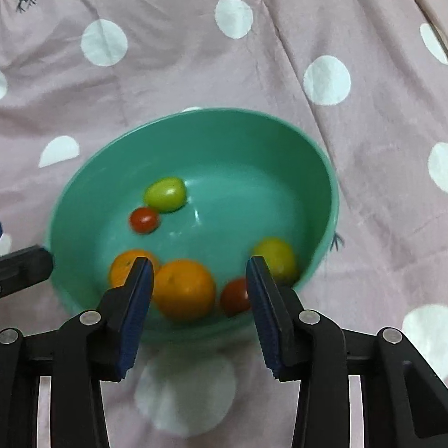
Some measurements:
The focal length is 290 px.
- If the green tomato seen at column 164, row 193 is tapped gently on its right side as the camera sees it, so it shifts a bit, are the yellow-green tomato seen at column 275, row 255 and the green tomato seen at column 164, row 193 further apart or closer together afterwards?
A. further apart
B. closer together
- A
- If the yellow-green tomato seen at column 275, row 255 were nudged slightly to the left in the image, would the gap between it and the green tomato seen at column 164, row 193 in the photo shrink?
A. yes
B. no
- A
